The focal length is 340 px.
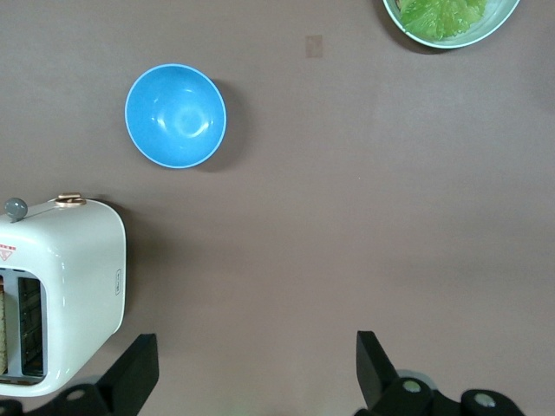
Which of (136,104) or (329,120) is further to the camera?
(329,120)

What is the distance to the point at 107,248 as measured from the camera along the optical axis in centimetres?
46.8

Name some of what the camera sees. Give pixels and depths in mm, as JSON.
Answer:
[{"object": "toaster", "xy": [85, 282], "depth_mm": 422}]

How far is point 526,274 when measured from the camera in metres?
0.55

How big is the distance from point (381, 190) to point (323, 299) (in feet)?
0.66

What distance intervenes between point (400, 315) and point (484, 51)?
423 millimetres

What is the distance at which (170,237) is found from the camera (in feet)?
1.75

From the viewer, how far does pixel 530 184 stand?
1.694 feet

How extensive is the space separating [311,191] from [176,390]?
0.43 m

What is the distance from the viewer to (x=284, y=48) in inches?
18.73

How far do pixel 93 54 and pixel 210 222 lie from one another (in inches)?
11.58

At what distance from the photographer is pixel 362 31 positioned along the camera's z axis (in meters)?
0.47

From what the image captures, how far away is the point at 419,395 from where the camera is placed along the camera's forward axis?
9.9 cm

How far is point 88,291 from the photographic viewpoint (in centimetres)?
42.9

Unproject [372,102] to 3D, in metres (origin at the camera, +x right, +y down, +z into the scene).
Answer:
(0.135, -0.160, 0.491)

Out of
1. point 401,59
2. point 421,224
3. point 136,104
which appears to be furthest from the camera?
point 421,224

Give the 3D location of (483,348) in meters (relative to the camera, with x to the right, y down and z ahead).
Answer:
(0.351, 0.237, 0.575)

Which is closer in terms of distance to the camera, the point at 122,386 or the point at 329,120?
the point at 122,386
